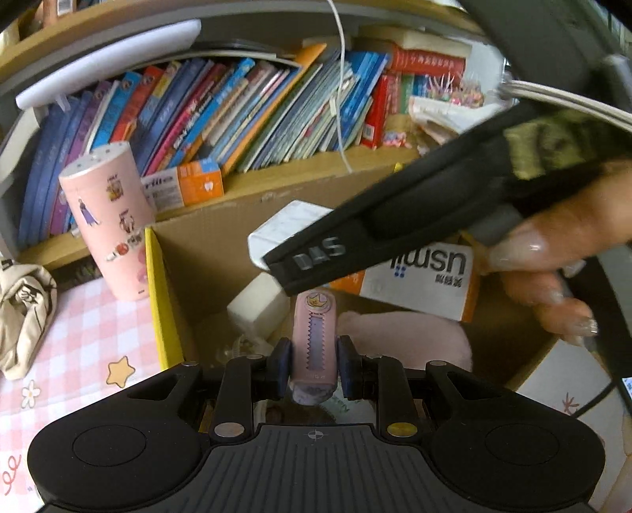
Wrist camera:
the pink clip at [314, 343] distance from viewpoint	13 centimetres
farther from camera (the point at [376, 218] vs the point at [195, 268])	the point at [195, 268]
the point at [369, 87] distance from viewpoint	42 centimetres
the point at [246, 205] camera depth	23 centimetres
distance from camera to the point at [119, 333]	26 centimetres
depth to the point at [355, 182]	27 centimetres
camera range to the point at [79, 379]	22 centimetres
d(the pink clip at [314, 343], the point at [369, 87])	46 centimetres
